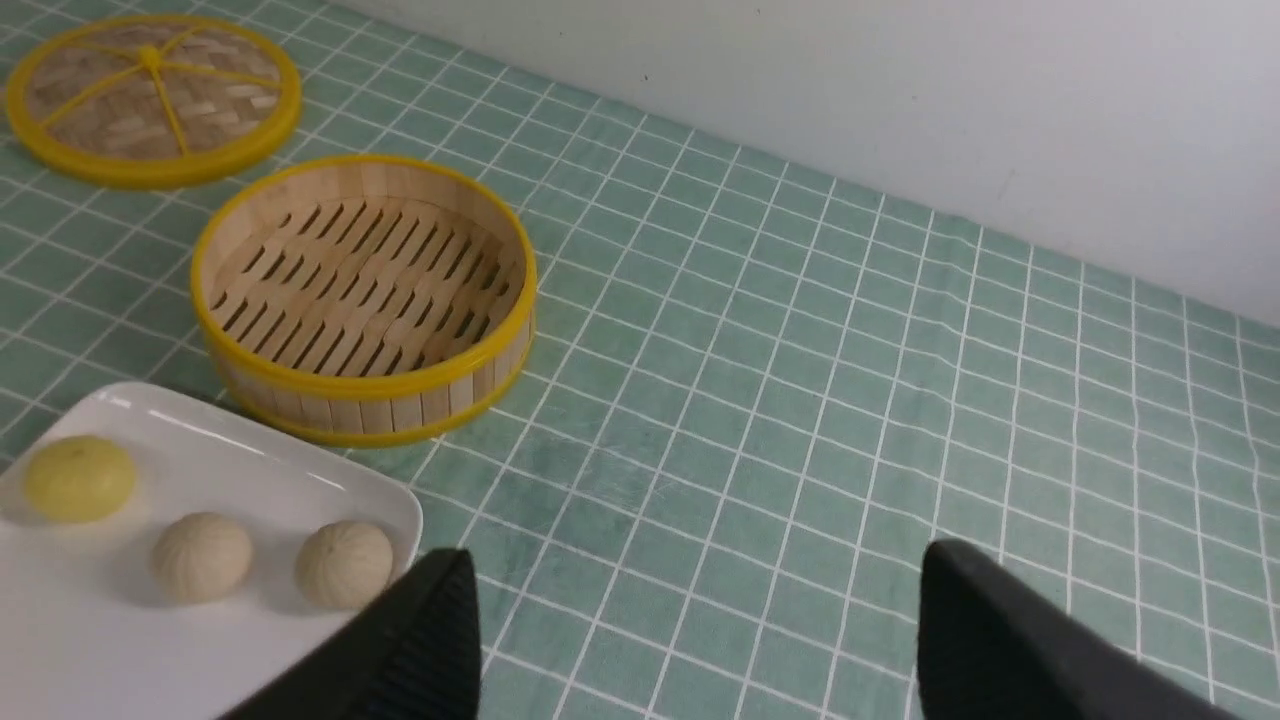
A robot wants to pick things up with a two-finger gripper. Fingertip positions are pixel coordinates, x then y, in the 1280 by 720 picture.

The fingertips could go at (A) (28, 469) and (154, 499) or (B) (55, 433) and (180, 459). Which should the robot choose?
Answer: A

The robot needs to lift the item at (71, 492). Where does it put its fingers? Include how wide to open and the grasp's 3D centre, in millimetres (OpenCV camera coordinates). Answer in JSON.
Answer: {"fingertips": [[18, 524], [152, 459]], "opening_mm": 76, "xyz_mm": [-338, 68, 537]}

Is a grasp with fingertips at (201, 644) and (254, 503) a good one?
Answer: Yes

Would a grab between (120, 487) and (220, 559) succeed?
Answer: No

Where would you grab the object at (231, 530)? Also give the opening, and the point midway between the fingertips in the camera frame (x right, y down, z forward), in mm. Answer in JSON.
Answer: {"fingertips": [[140, 600], [271, 539]], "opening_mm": 71, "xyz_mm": [-255, 109, 514]}

